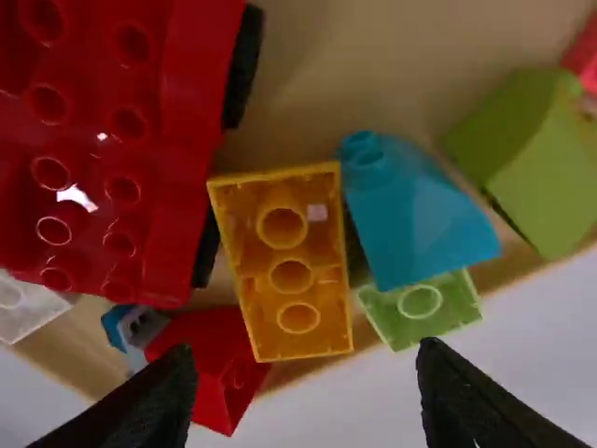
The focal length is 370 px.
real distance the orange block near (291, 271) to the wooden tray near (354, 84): 0.056 meters
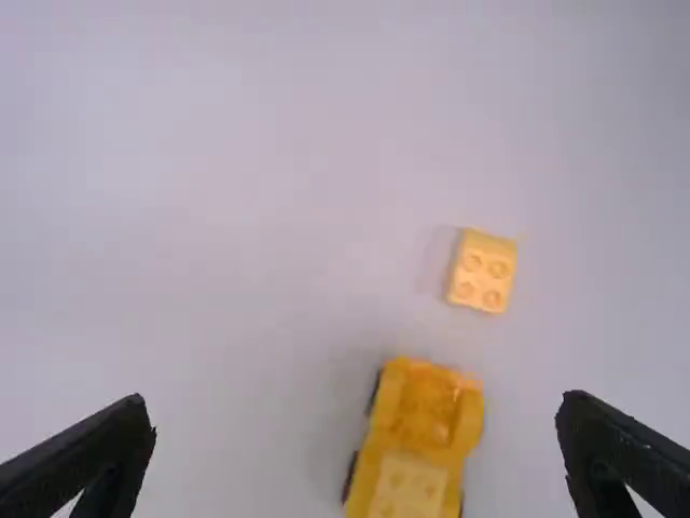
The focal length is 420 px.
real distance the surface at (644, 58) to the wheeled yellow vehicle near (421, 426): 0.255 meters
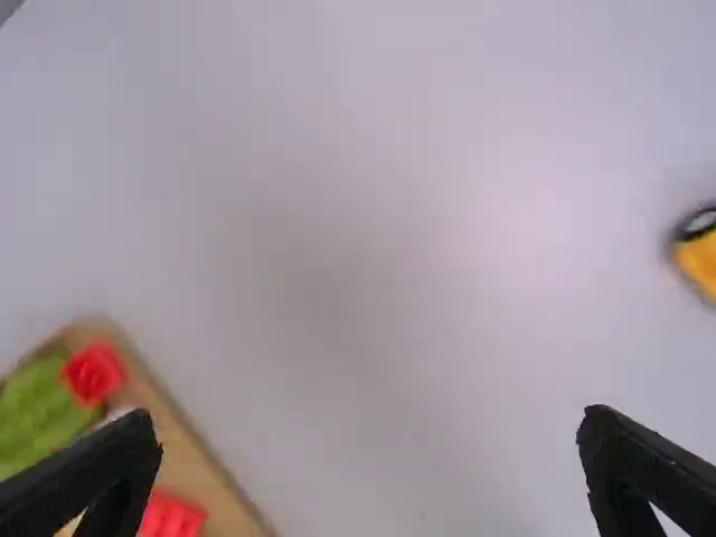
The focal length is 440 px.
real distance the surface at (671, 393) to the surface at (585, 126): 0.171 meters
